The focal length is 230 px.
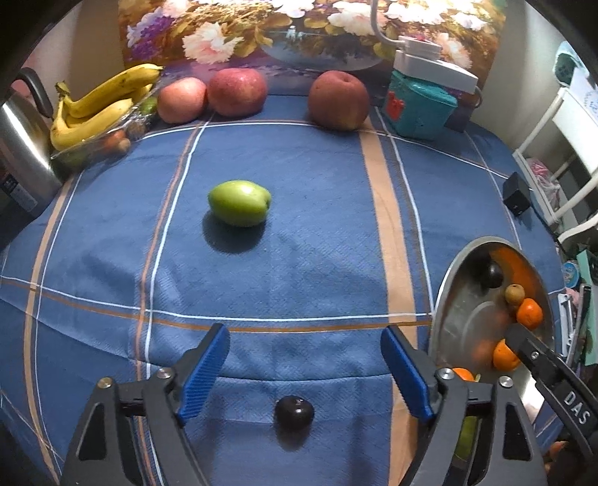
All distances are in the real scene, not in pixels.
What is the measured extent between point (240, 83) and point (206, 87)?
56mm

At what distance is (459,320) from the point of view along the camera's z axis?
0.559 feet

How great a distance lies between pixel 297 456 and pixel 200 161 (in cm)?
28.0

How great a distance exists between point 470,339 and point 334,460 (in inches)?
6.23

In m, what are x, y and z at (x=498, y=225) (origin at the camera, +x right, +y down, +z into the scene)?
(0.258, -0.050, 0.219)

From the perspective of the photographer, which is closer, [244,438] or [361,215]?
[244,438]

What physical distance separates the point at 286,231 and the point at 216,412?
15.0 centimetres

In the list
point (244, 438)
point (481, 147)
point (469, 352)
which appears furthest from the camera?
point (481, 147)

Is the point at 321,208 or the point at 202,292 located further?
the point at 321,208

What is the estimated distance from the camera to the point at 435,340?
0.131 m

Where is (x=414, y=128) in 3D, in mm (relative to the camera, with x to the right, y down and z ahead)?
(147, -178, 238)

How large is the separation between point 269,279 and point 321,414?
4.19 inches

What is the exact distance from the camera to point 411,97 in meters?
0.199

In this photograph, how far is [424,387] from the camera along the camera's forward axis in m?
0.063

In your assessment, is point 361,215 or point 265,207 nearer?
point 265,207

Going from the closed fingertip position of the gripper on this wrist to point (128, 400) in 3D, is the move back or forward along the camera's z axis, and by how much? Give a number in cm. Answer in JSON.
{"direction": "back", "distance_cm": 7.9}

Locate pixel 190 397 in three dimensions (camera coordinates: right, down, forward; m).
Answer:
(-0.038, 0.046, 0.062)

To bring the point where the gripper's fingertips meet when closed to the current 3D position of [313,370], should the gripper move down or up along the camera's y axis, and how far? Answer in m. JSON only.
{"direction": "down", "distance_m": 0.040}

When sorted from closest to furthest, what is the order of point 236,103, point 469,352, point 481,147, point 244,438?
point 244,438, point 469,352, point 236,103, point 481,147

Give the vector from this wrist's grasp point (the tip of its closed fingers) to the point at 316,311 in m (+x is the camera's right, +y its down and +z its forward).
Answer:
(0.010, 0.000, 0.033)

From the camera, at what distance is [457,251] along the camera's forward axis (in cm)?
19.4

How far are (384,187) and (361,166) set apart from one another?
3.3 centimetres

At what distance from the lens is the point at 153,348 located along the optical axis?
5.49 inches

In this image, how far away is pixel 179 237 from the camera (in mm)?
175

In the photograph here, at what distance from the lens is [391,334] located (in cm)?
9.7

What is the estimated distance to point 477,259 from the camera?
176 mm

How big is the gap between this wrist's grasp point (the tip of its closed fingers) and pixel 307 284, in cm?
4.3
